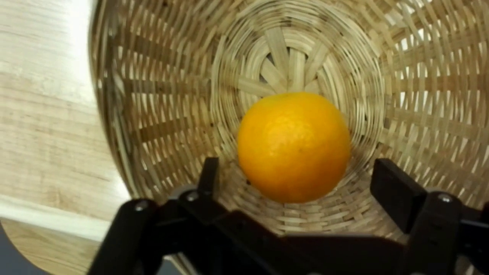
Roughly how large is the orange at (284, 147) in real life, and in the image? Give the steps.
Actual size ≈ 5.4 cm
Edges: (237, 149), (351, 145)
Size in the image = sqrt((351 - 237)^2 + (149 - 145)^2) = 114 px
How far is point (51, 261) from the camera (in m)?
0.590
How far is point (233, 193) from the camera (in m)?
0.167
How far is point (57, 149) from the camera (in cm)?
18.9
